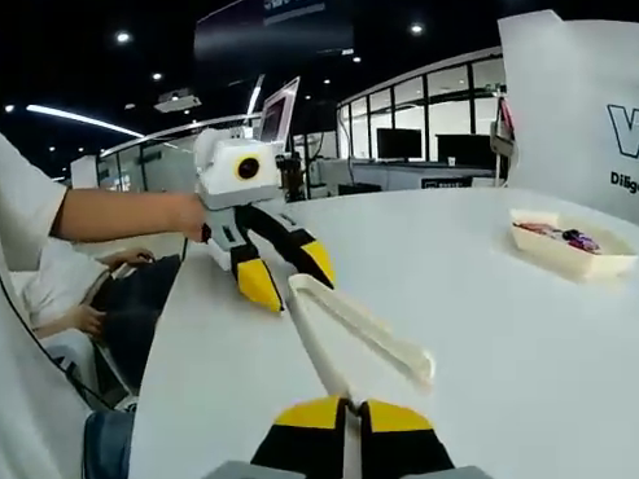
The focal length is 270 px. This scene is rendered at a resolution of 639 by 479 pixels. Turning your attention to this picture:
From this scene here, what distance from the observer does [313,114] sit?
2509 mm

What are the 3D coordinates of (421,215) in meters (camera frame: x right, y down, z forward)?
(0.186, -0.047, 0.477)

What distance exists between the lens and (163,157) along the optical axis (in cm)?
443.8

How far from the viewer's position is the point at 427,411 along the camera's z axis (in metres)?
0.104

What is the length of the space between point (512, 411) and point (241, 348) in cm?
16.6

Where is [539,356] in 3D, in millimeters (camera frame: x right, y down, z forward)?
(137, 70, 118)

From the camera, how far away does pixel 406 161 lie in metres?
2.777

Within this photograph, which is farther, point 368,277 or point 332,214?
point 332,214

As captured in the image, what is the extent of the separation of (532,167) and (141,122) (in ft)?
20.536

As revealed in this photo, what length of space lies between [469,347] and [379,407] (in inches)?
3.42

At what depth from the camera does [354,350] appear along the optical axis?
15.5 centimetres

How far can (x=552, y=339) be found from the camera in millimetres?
128

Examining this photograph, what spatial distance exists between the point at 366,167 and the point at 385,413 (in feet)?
9.598

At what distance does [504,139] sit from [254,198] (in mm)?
2610

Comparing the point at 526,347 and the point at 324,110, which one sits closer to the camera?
the point at 526,347

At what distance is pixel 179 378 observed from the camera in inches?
5.44

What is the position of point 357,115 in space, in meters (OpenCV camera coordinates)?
(0.712, -2.591, 5.230)

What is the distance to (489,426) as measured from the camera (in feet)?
0.280

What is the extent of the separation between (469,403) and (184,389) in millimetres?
159

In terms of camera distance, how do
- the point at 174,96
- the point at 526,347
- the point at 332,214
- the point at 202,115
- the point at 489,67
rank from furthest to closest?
the point at 202,115
the point at 174,96
the point at 489,67
the point at 332,214
the point at 526,347

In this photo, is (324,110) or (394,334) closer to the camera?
(394,334)

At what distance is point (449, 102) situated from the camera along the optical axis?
336.9 cm

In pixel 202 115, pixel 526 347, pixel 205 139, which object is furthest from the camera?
pixel 202 115
